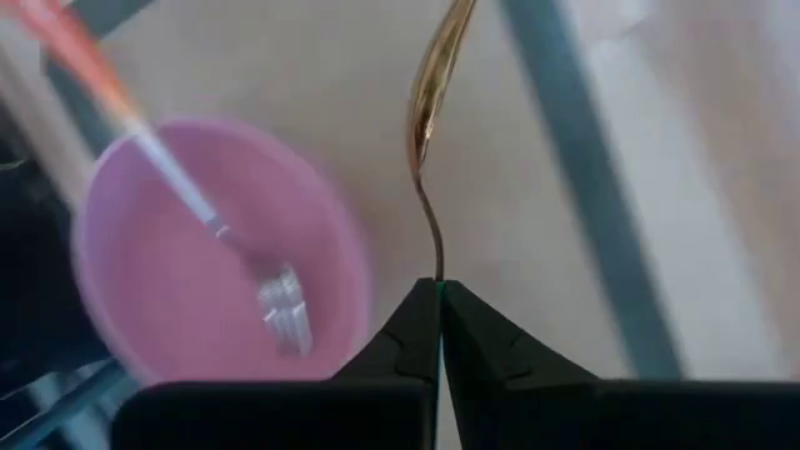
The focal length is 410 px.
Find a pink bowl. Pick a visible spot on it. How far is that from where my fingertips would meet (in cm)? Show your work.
Where the fingertips would meet: pixel (438, 297), depth ≈ 10.9 cm
Pink bowl: pixel (165, 281), depth ≈ 23.5 cm
Ahead = object depth - fingertip depth = 23.5 - 10.9 = 12.6 cm
Right of the fingertips ≈ -14.6 cm
Down from the fingertips ≈ 1.3 cm
Total distance = √(ahead² + right² + down²) = √(12.6² + (-14.6)² + 1.3²) = 19.3 cm
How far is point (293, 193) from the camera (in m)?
0.216
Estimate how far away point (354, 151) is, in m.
0.204
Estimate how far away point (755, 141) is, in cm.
16.4
